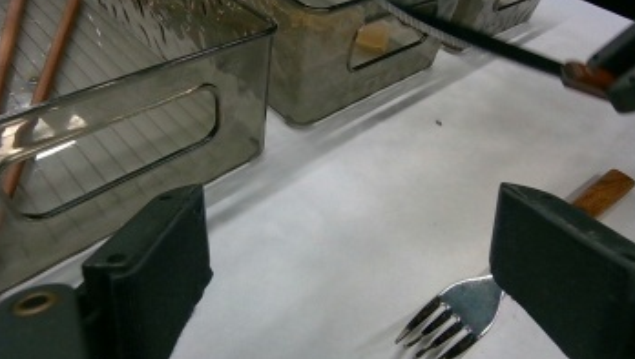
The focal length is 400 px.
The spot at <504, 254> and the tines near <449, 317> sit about 9.1 centimeters from each other.
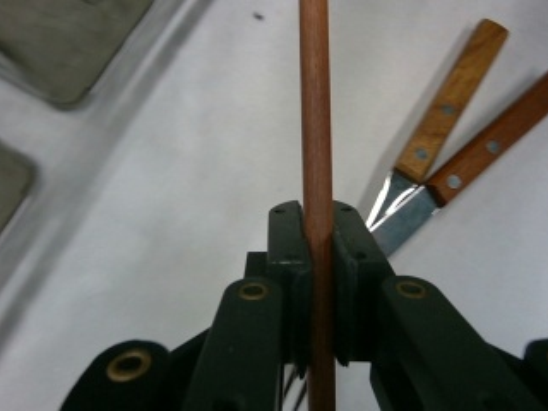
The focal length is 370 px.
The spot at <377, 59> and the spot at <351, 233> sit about 12.8 centimeters from each other.
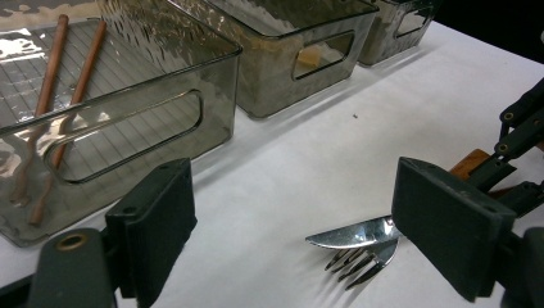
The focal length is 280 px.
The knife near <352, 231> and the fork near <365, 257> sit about 1.7 centimeters from each other.
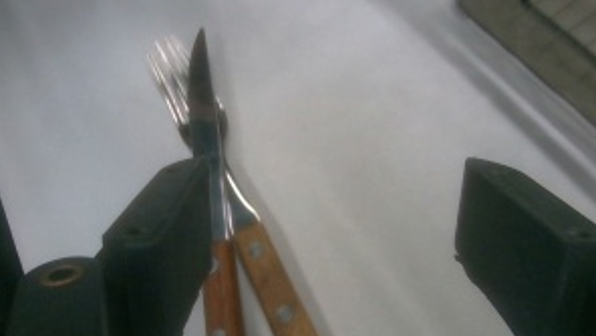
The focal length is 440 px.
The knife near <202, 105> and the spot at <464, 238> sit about 14.2 centimeters from each other.
